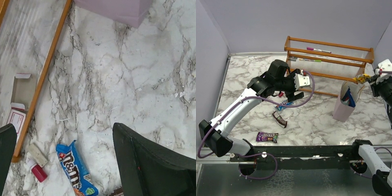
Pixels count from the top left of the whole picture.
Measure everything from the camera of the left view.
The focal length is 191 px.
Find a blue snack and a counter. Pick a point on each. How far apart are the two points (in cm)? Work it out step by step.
Blue snack: at (76, 171), depth ≈ 36.0 cm
Counter: at (169, 92), depth ≈ 36.6 cm
Offset across the image ≈ 23.4 cm
Depth offset = 36.6 - 36.0 = 0.6 cm
Straight-line distance = √(offset across the image² + depth offset²) = √(23.4² + 0.6²) = 23.4 cm
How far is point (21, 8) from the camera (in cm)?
47.2
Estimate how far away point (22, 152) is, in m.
0.434
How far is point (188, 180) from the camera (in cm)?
5.4
